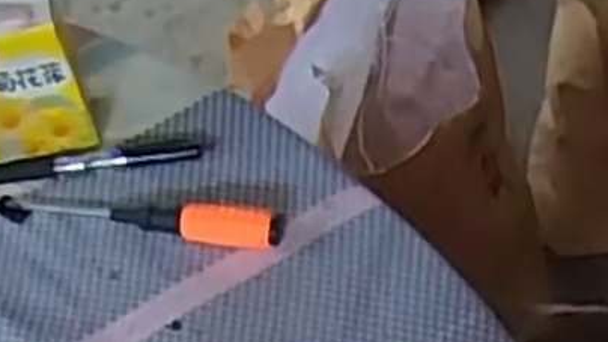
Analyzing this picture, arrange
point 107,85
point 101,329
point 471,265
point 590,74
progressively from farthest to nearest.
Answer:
point 590,74, point 471,265, point 107,85, point 101,329

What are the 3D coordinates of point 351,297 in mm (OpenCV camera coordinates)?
(26, 68, 614)

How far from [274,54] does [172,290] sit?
0.667 m

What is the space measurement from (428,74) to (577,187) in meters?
0.397

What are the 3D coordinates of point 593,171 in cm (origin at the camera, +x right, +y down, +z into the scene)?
(38.0, 0.0, 147.3)

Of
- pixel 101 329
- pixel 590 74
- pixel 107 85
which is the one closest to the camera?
pixel 101 329

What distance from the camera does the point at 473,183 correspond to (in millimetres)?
1007

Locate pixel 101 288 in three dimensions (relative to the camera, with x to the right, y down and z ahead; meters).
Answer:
(-0.111, 0.065, 0.631)

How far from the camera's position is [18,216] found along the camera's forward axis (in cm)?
66.4

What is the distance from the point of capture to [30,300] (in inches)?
24.86

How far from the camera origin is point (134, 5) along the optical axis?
74.84 inches

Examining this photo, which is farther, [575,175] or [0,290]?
[575,175]

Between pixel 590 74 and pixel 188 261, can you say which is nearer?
pixel 188 261

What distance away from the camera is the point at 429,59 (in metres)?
1.164

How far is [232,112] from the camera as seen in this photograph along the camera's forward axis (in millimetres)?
692

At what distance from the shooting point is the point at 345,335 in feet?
1.971

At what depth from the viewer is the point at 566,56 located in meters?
1.430

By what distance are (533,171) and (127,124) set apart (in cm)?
95.7

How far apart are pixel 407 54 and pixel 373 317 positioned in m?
0.594

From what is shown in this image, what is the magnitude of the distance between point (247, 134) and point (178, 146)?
0.042 meters

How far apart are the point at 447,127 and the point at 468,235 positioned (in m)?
0.233

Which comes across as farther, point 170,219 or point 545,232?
point 545,232

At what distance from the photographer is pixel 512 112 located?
1.637 meters
